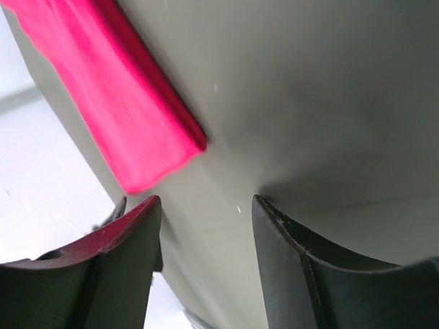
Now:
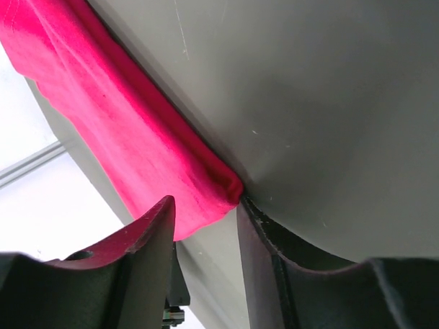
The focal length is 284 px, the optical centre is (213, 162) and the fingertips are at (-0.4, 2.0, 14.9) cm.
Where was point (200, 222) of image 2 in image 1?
[167, 166]
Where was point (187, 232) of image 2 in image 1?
[153, 178]
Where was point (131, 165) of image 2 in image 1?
[108, 110]
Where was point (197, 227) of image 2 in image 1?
[163, 171]
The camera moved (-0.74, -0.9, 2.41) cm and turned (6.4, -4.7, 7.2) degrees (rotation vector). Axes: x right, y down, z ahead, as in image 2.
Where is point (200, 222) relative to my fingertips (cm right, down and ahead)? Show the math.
Match in image 1: (167, 166)
Lens distortion: small
Corrected for the turn = (167, 166) rotated by (-6.4, 4.7, -7.2) degrees = (193, 202)
Parallax in y = 202 - 222 = -20 px
Pixels from centre = 202 - 162 = 40 px
Depth = (focal length × move down - pixels from centre × move ahead) / parallax = (284 × (-0.9) - 40 × 2.41) / (-20) = (-255.6 - 96.4) / (-20) = -352 / (-20) = 17.6 cm
Right of the camera = (x - centre x) × depth / focal length = (200 - 213) × 17.6 / 284 = -0.8 cm
Down from the camera = (y - centre y) × depth / focal length = (222 - 162) × 17.6 / 284 = 3.7 cm
Offset = (right, down, depth) - fingertips = (-0.8, 3.7, 17.6) - (-0.4, 2.0, 14.9) = (-0.4, 1.7, 2.7) cm
Would closing now pinch that exact spot? no
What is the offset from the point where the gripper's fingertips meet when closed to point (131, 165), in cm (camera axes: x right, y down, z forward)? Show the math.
Match in image 1: (108, 110)
Lens distortion: small, but the point shifts too little to triangulate reliably
Depth ≈ 21.0 cm
Right of the camera = (x - centre x) × depth / focal length = (131 - 213) × 21.0 / 284 = -6.1 cm
Down from the camera = (y - centre y) × depth / focal length = (165 - 162) × 21.0 / 284 = 0.2 cm
Offset = (right, down, depth) - fingertips = (-6.1, 0.2, 21.0) - (-0.4, 2.0, 14.9) = (-5.7, -1.8, 6.1) cm
Would closing now pinch that exact spot? no
